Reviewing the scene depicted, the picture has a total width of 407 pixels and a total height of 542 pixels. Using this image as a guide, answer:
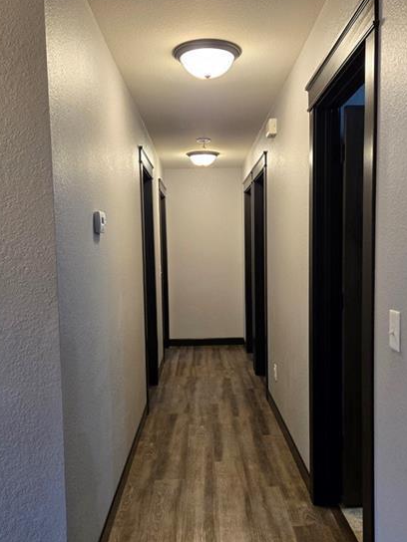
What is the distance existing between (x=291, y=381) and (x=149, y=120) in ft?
7.83

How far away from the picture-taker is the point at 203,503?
2.38 m

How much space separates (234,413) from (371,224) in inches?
102

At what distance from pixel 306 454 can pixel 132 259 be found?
163cm

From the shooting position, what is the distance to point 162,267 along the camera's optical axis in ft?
18.9

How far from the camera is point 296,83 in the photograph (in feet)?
8.77

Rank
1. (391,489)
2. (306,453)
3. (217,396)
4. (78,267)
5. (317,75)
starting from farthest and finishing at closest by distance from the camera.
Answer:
1. (217,396)
2. (306,453)
3. (317,75)
4. (78,267)
5. (391,489)

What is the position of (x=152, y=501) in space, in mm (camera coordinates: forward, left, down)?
(2418, 274, 1230)

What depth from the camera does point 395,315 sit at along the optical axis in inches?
52.3

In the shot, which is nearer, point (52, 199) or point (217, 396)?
point (52, 199)

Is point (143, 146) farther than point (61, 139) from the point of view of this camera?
Yes

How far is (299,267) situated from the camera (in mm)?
2593

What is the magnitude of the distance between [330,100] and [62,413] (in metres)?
1.72

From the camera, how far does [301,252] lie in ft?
8.38

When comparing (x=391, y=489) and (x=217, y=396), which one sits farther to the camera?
(x=217, y=396)

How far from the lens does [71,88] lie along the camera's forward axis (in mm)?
1715

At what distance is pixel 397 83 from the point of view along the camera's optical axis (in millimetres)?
1321

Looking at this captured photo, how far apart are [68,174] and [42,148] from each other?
20cm

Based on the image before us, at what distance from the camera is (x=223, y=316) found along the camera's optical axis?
632 cm

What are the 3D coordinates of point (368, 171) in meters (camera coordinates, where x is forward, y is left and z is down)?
(1.52, -0.54, -0.33)

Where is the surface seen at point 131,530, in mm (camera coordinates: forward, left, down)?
(2172, 347, 1246)

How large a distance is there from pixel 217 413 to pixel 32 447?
241 centimetres

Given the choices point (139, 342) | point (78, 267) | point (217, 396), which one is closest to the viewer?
point (78, 267)
